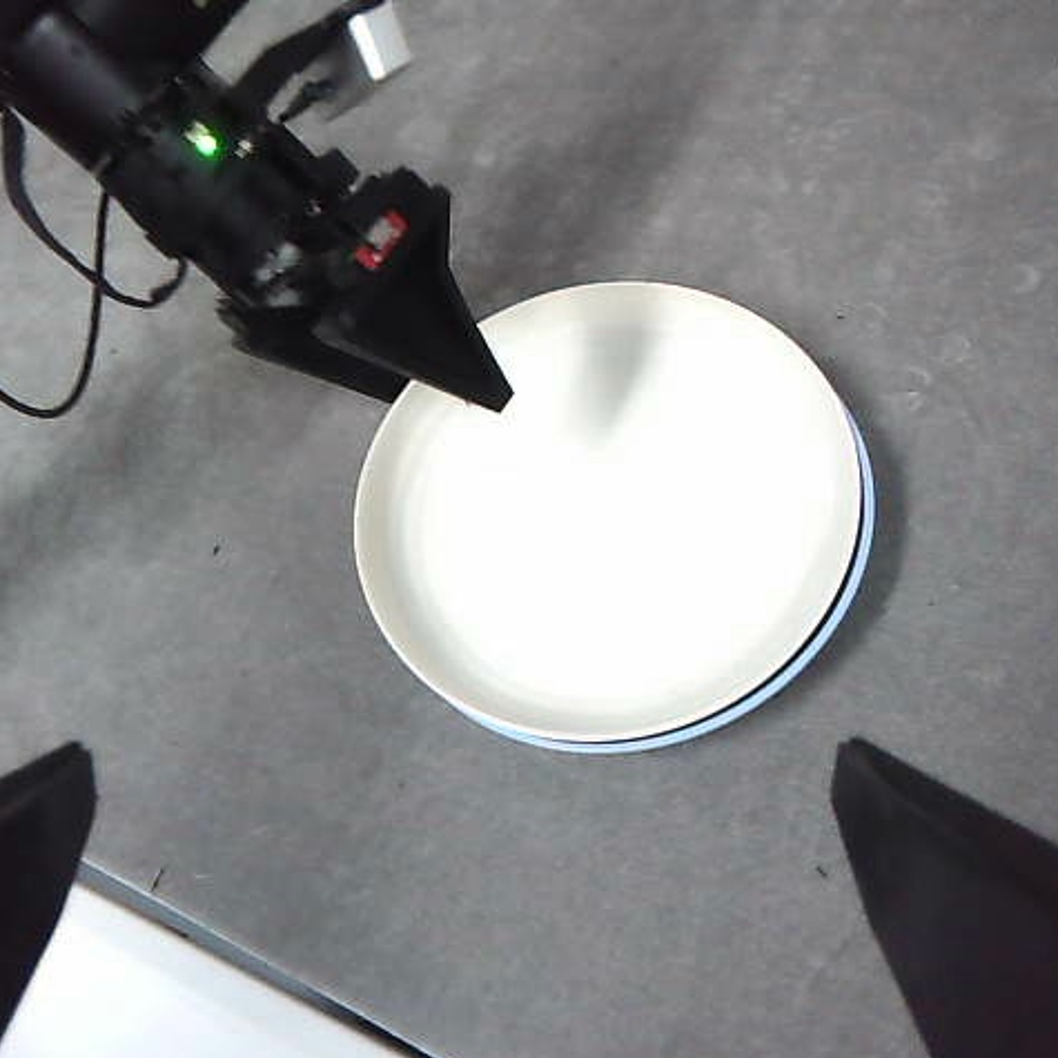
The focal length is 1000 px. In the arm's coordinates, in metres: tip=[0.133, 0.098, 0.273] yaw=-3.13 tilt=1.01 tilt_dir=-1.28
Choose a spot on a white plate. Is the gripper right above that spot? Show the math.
White plate: pixel (613, 502)
Going straight down, the gripper lands at: (780, 1035)
Offset right in the image ≈ -0.034 m
Offset up in the image ≈ 0.205 m
Image right, in the arm's axes = (cos(yaw), sin(yaw)) = (cos(-3.13), sin(-3.13)) = (-1.000, -0.012)
Image up, in the arm's axes = (-sin(yaw), cos(yaw)) = (0.012, -1.000)
Move = offset right × image right + offset up × image up = -0.034 × (-1.000, -0.012) + 0.205 × (0.012, -1.000) = (0.036, -0.205) m
Goal = tip + move = (0.133, 0.098) + (0.036, -0.205) = (0.169, -0.107) m
Length of the move = √(0.036² + (-0.205)²) = 0.208 m
Lined up (within 0.02 m)? 0.208 ≥ 0.02, so no
